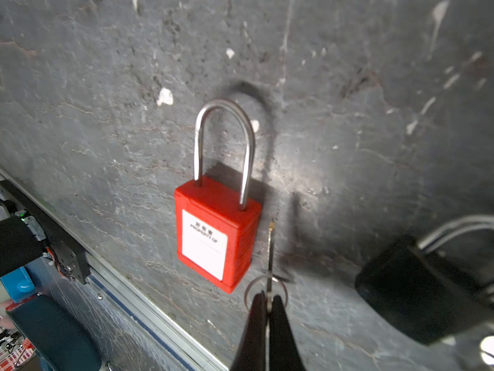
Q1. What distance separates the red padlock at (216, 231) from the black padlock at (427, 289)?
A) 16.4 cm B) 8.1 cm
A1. B

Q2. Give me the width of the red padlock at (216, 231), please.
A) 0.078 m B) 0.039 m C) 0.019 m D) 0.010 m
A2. B

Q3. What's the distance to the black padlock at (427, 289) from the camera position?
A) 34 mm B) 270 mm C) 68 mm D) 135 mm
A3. C

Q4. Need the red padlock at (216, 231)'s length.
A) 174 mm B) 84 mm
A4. B

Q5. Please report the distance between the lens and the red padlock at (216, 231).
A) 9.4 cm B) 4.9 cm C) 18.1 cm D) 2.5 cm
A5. A

